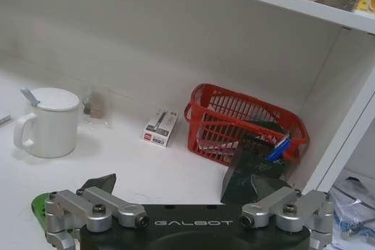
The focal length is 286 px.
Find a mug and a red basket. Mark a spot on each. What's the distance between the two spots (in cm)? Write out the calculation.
Mug: pixel (52, 122), depth ≈ 46.0 cm
Red basket: pixel (246, 129), depth ≈ 55.1 cm
Difference across the image ≈ 33.9 cm
Depth difference = 55.1 - 46.0 = 9.1 cm
Distance = sqrt(difference across the image^2 + depth difference^2) = sqrt(33.9^2 + 9.1^2) = 35.1 cm
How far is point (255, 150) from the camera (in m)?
0.526
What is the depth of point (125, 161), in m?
0.538
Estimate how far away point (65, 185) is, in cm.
44.2
